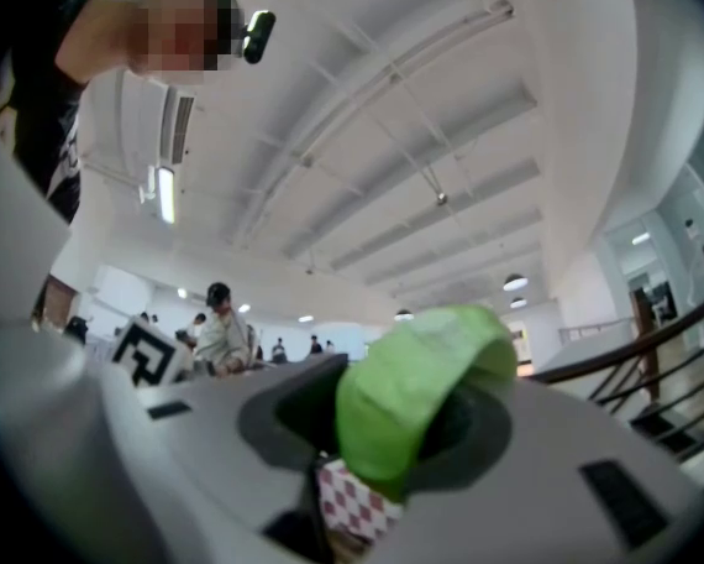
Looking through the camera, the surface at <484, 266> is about 513.4 cm away.
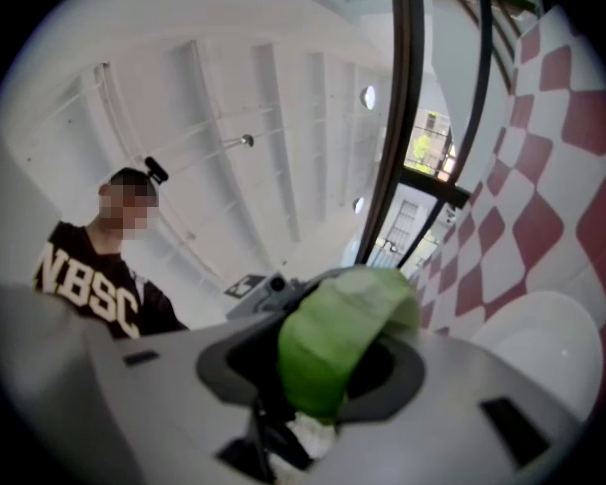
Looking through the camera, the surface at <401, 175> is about 42.8 cm away.
